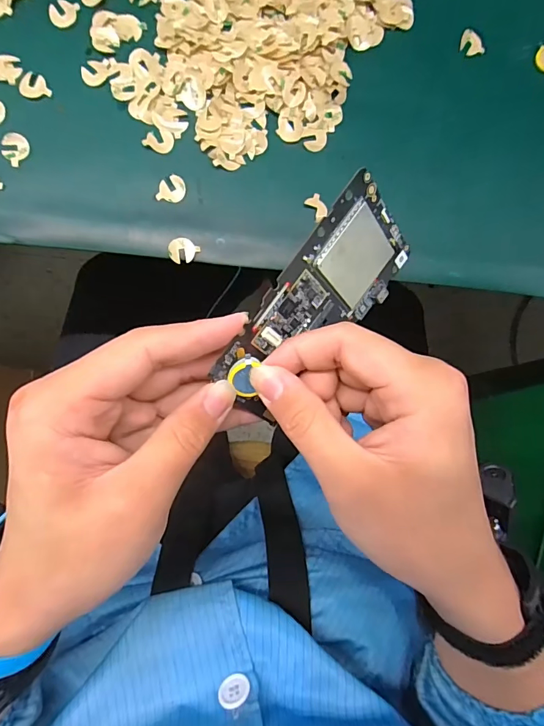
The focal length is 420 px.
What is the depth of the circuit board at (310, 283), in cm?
21.5
